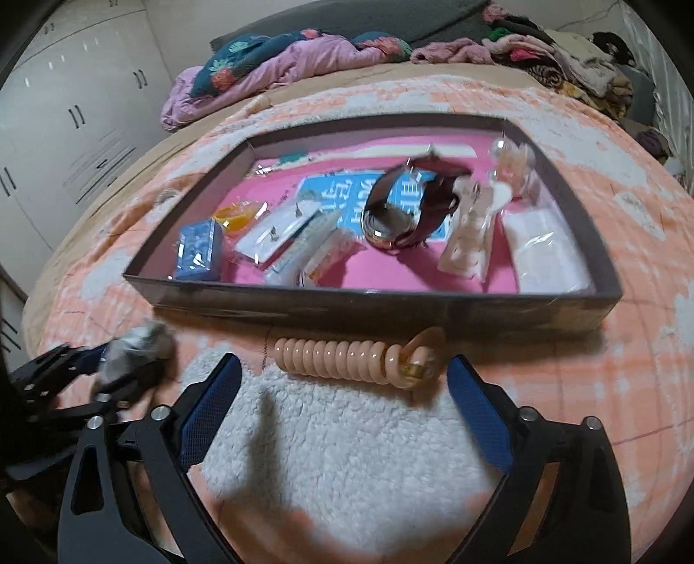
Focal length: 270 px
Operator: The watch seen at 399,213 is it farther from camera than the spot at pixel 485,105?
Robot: No.
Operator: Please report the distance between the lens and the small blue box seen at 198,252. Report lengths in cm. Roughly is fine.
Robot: 15 cm.
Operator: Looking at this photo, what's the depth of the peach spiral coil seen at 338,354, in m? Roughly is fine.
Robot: 0.11 m.
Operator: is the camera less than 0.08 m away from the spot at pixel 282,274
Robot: No.
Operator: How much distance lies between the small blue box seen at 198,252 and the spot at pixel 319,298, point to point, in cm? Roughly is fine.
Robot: 10 cm.
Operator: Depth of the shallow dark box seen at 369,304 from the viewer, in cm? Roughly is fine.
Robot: 10 cm.
